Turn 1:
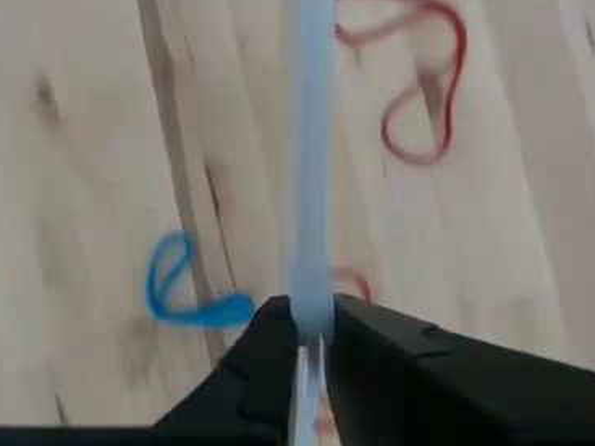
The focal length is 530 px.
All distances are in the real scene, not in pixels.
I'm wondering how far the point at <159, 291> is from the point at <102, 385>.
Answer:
Somewhere around 49 millimetres.
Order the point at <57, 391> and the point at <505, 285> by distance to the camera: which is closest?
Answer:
Closer: the point at <57, 391>
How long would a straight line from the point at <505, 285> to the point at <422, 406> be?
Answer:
roughly 225 millimetres
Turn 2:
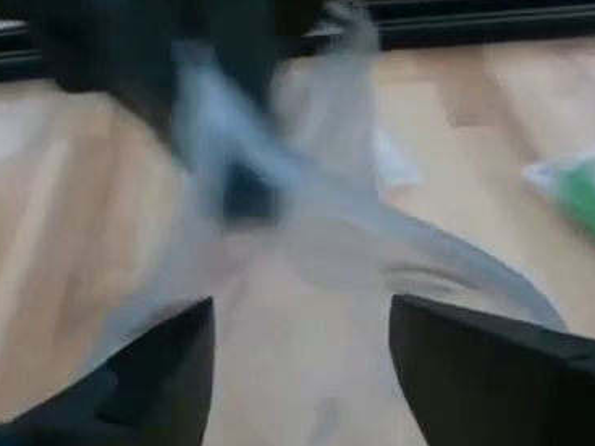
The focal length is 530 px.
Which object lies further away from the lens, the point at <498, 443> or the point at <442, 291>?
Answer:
That would be the point at <442, 291>.
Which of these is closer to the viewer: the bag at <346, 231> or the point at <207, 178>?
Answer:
The closer one is the point at <207, 178>.
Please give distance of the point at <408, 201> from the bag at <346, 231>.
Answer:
About 49 millimetres apart.
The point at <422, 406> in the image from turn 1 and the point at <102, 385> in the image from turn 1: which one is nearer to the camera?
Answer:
The point at <422, 406> in the image from turn 1 is closer to the camera.
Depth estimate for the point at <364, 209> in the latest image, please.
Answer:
Approximately 340 millimetres.
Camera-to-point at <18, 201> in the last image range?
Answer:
It's about 346 millimetres away.
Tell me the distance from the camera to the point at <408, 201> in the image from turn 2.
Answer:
345 millimetres.
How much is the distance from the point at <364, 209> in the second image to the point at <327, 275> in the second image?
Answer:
Approximately 60 millimetres.
